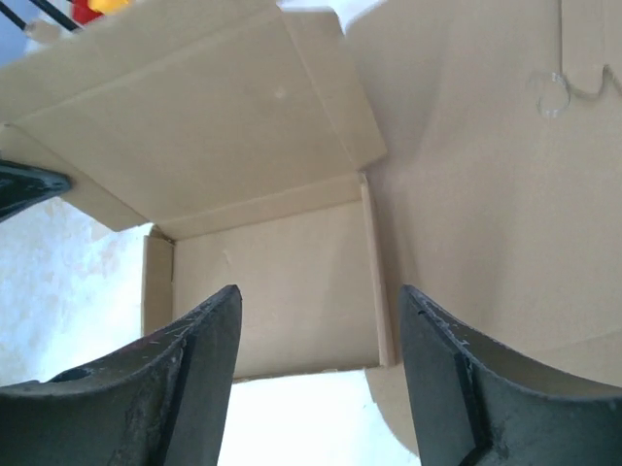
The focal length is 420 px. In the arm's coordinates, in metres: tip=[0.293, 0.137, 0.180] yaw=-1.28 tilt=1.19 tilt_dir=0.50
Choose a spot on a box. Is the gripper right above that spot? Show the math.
Box: at (194, 107)
Going straight down, the gripper lands at: (432, 322)
Offset right in the picture: about -0.102 m
Offset up in the picture: about 0.122 m
Picture right, in the arm's axes = (cos(yaw), sin(yaw)) = (cos(-1.28), sin(-1.28)) = (0.287, -0.958)
Picture up, in the arm's axes = (-sin(yaw), cos(yaw)) = (0.958, 0.287)
Move = offset right * picture right + offset up * picture up = -0.102 * (0.287, -0.958) + 0.122 * (0.958, 0.287) = (0.088, 0.133) m
New position = tip + move = (0.293, 0.137) + (0.088, 0.133) = (0.381, 0.270) m
Distance to move = sqrt(0.088^2 + 0.133^2) = 0.159 m
Lined up (within 0.02 m)? 0.159 >= 0.02, so no
